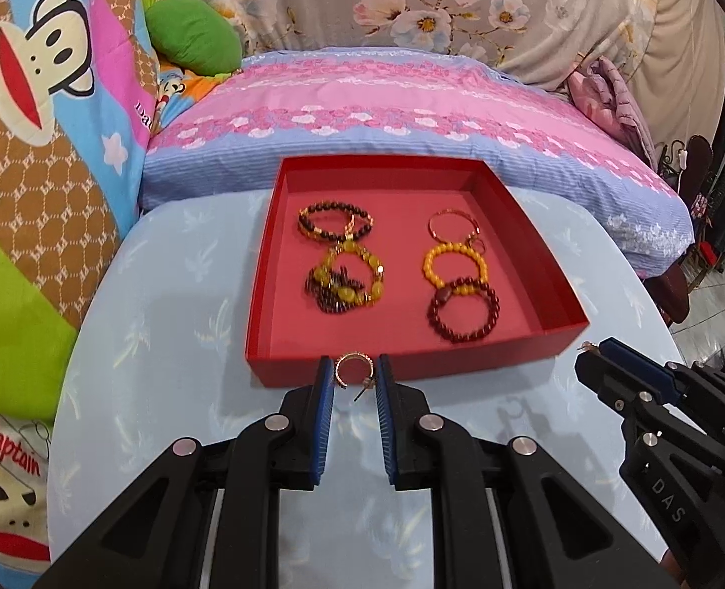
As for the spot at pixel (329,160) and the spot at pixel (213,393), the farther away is the spot at pixel (329,160).
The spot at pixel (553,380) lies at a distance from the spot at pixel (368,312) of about 166 millimetres.
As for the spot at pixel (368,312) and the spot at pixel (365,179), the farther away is the spot at pixel (365,179).
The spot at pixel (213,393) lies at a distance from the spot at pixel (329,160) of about 263 millimetres.
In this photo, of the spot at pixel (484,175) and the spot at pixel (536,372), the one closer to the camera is the spot at pixel (536,372).
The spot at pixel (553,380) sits 210 millimetres from the camera.
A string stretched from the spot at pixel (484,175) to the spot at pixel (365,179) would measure 144 millimetres.
